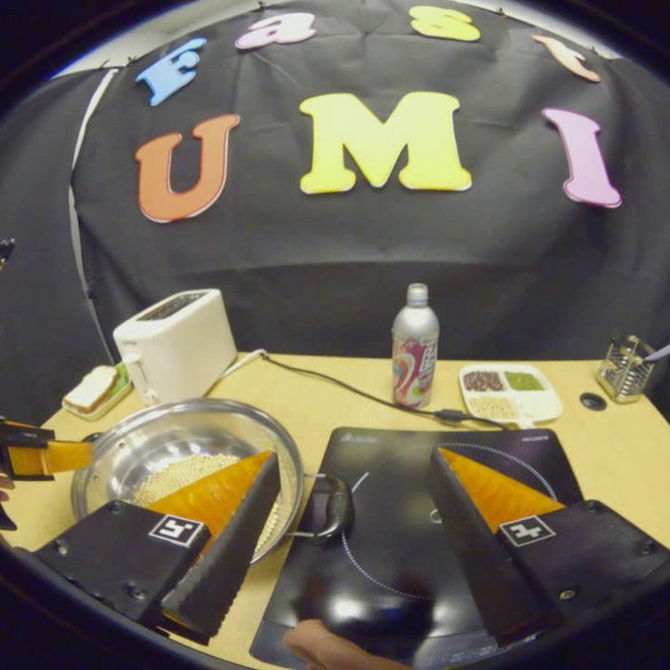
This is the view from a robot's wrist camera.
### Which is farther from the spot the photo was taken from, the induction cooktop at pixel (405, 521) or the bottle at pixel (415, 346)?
the bottle

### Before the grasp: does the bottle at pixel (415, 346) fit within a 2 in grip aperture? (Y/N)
N

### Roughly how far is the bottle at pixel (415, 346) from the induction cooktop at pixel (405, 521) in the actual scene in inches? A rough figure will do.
10 in

